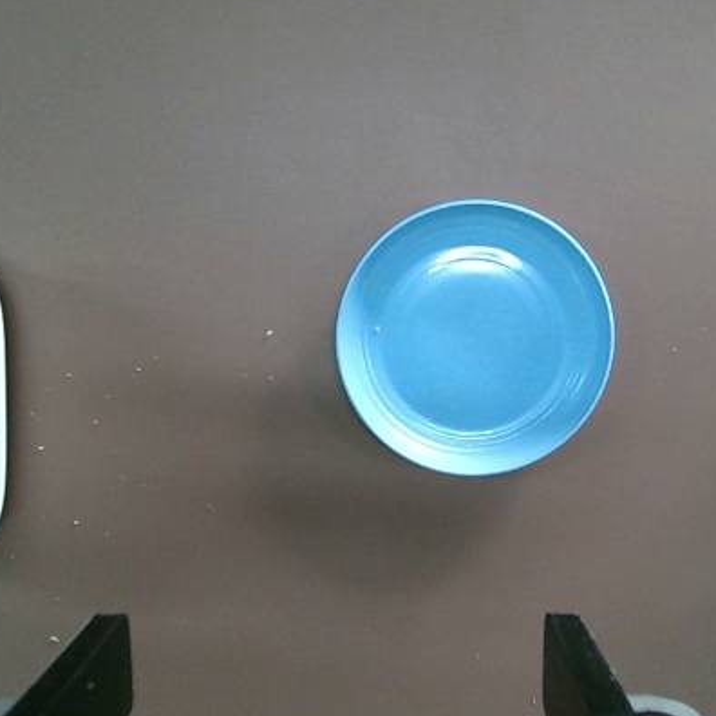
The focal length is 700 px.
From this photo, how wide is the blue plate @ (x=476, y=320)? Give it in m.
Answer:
0.197 metres.
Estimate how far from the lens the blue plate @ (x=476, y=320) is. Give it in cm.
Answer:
51.5 centimetres.
